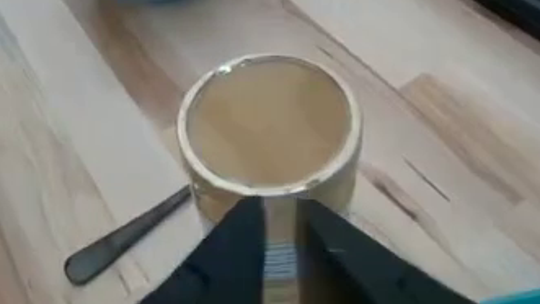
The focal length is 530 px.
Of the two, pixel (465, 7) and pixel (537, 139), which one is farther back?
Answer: pixel (465, 7)
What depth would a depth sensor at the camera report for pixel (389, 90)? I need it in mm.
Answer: 318 mm
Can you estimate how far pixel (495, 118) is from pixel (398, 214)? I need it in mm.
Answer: 85 mm
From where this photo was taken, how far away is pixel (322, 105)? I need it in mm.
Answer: 177 mm
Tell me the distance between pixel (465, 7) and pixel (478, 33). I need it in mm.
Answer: 26 mm
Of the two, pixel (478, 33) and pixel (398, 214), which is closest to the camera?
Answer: pixel (398, 214)
